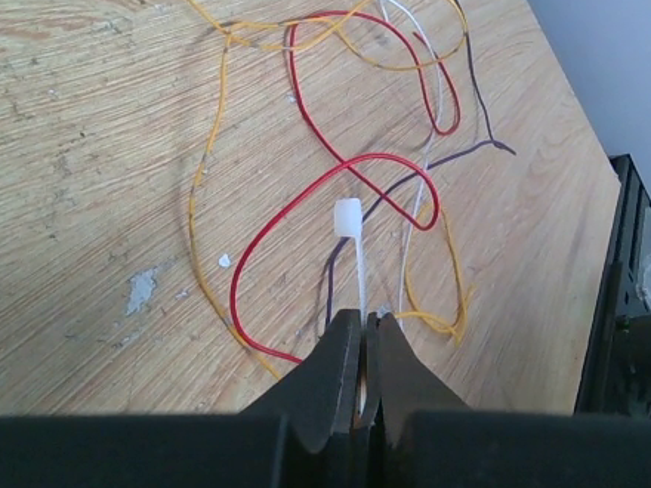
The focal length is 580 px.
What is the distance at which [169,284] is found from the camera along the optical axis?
0.195 meters

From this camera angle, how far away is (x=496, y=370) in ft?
1.062

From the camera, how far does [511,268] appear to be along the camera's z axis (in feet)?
1.224

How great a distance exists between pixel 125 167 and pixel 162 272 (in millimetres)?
37

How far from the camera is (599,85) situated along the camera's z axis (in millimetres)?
645

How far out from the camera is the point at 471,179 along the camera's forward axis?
371mm

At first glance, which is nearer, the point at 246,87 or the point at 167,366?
the point at 167,366

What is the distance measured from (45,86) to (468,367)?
23.2 cm

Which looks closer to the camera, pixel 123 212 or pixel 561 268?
pixel 123 212

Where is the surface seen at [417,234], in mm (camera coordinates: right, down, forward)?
(50, -5, 308)

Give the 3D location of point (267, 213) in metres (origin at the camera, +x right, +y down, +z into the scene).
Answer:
(-0.023, -0.012, 0.236)

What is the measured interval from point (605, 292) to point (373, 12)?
1.010 feet

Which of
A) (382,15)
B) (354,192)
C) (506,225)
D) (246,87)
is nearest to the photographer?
(246,87)

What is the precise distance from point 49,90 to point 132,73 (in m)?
0.033

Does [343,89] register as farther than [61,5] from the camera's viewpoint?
Yes

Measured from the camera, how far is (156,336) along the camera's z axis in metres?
0.186

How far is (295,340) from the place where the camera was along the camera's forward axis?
22.5 centimetres

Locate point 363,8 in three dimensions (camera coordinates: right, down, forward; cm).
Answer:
(2.2, -13.7, 33.9)

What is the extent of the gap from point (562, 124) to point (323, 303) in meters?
0.394

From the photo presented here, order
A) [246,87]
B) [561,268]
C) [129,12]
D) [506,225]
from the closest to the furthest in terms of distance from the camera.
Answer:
[129,12] < [246,87] < [506,225] < [561,268]

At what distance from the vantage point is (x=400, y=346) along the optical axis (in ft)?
0.366

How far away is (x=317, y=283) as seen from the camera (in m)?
0.243

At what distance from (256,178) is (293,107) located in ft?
0.158
